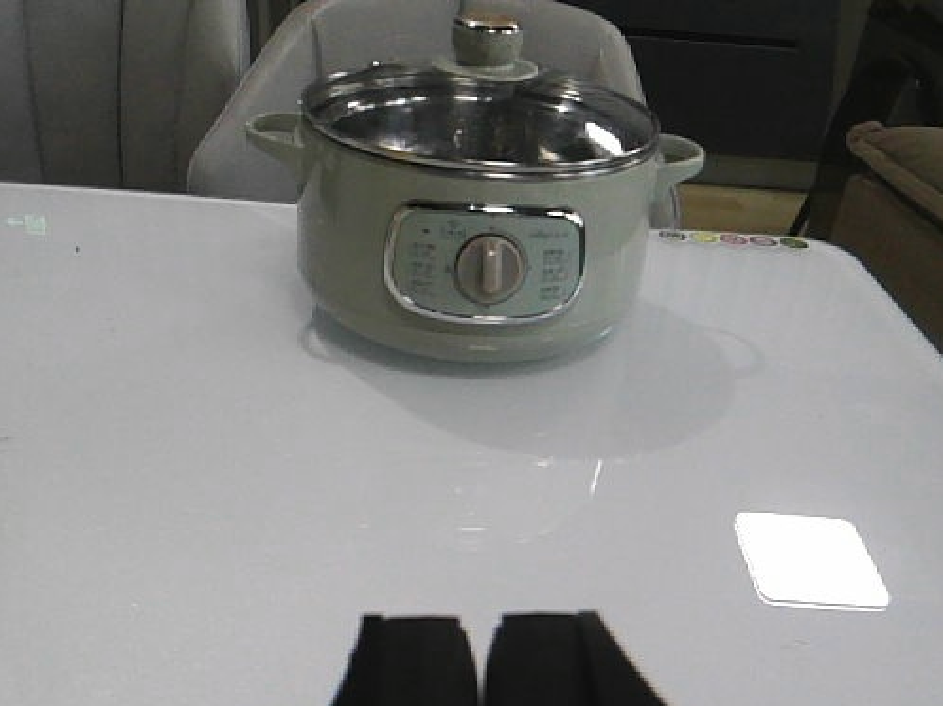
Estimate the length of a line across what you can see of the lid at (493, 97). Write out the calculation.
Actual size: about 22.5 cm
Opposite edges: (303, 97), (625, 97)
Size in the image = 625 - 303 = 322 px
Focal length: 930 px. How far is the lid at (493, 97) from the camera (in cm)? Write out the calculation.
Distance = focal length * actual size / size in the image = 930 * 22.5 / 322 = 65.0 cm
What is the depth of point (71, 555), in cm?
44.5
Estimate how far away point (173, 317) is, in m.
0.65
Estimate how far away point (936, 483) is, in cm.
55.3
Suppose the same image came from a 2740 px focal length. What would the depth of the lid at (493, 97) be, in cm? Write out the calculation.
Distance = focal length * actual size / size in the image = 2740 * 22.5 / 322 = 191.5 cm
